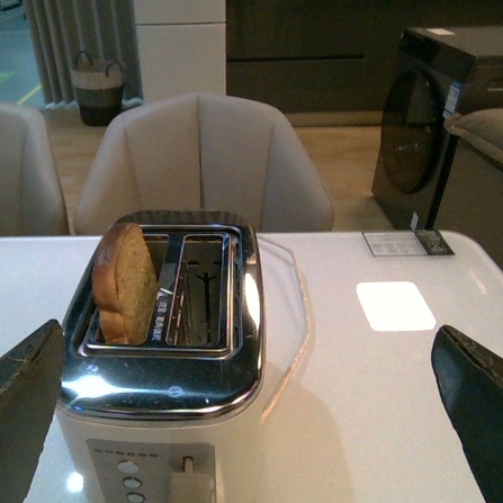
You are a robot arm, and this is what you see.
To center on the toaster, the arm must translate left.
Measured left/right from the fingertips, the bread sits 7 cm to the left.
